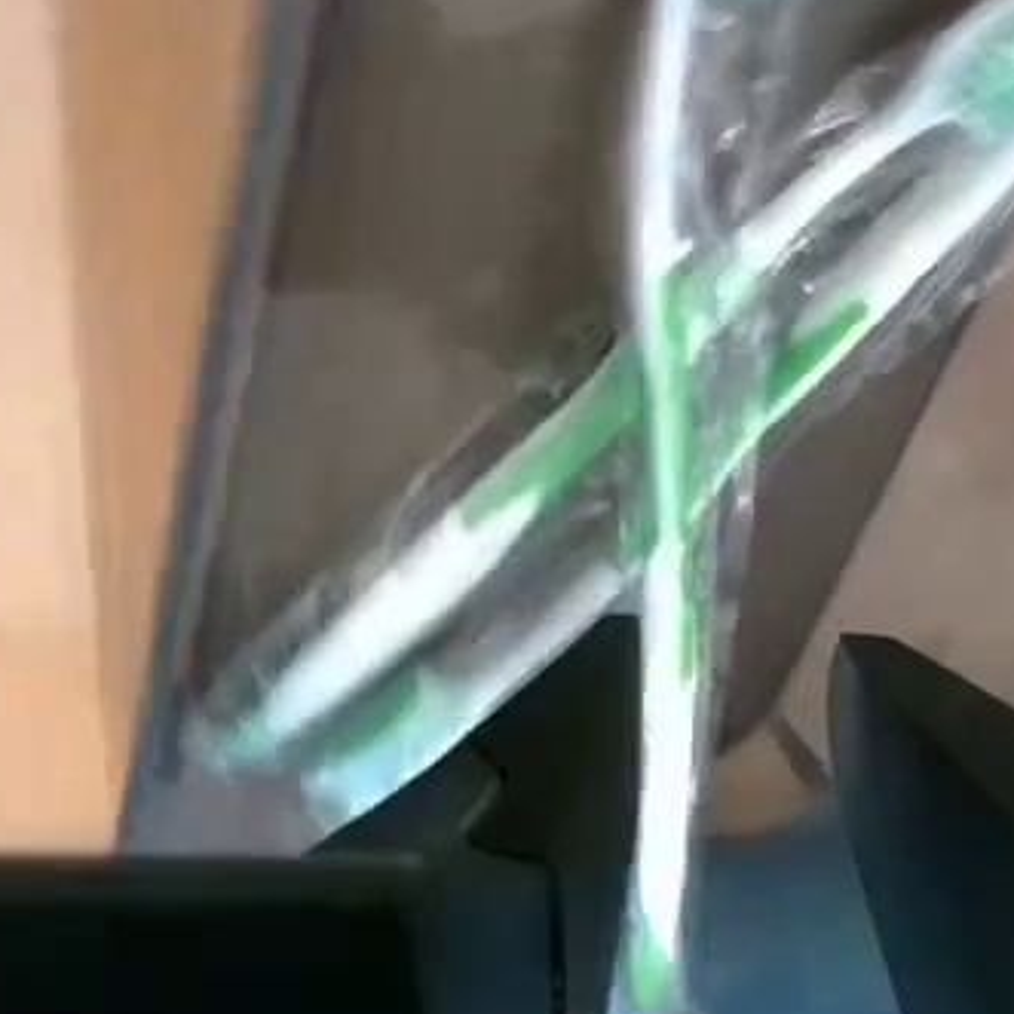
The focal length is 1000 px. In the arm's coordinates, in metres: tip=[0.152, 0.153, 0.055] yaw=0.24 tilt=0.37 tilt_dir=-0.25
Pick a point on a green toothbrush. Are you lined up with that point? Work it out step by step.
Green toothbrush: at (660, 393)
Where the gripper would land: (578, 405)
Gap right in the picture: about 0.013 m
Gap up in the picture: about 0.001 m
Picture right, in the arm's axes = (cos(yaw), sin(yaw)) = (cos(0.24), sin(0.24)) = (0.971, 0.238)
Picture up, in the arm's axes = (-sin(yaw), cos(yaw)) = (-0.238, 0.971)
Move = gap right * picture right + gap up * picture up = 0.013 * (0.971, 0.238) + 0.001 * (-0.238, 0.971) = (0.012, 0.004) m
New position = tip + move = (0.152, 0.153) + (0.012, 0.004) = (0.164, 0.157) m
Distance to move = sqrt(0.012^2 + 0.004^2) = 0.013 m
Lined up (within 0.02 m)? 0.013 < 0.02, so yes
